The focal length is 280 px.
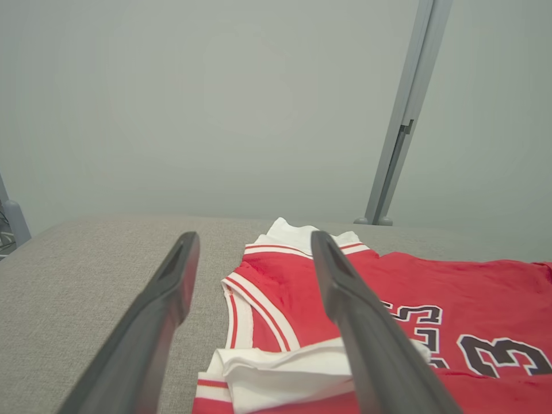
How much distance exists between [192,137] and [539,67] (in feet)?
2.703

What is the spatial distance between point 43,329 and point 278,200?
1.923 ft

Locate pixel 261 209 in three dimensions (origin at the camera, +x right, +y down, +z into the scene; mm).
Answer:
(-39, 7, 767)

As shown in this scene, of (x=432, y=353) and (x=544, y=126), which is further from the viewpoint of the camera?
(x=544, y=126)

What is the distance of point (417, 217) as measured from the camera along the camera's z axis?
2.669 ft

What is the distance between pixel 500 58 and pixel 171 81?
0.742 m

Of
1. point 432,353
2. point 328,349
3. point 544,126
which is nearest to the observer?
point 328,349

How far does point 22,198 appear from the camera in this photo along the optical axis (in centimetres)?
71.6

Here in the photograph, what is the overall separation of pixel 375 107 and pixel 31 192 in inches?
36.00

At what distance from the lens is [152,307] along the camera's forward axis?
7.0cm

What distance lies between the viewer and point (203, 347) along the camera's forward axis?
226 millimetres

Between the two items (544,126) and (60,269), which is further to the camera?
(544,126)

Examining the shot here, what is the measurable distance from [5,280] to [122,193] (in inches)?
18.17

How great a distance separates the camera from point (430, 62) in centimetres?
64.7

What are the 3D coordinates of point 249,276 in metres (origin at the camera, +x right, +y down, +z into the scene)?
(-0.028, 0.073, 0.293)

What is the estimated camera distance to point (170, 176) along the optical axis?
0.712 m

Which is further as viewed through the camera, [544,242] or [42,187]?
[42,187]

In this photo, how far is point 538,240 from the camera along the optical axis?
19.37 inches

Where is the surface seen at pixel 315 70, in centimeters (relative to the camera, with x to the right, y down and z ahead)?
(8.8, -30.2, 63.5)

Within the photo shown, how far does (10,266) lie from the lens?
1.022ft

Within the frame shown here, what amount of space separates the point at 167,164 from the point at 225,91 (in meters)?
0.229

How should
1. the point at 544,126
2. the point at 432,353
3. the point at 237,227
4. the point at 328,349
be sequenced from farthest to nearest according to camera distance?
the point at 544,126, the point at 237,227, the point at 432,353, the point at 328,349

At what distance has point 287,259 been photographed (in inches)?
12.52
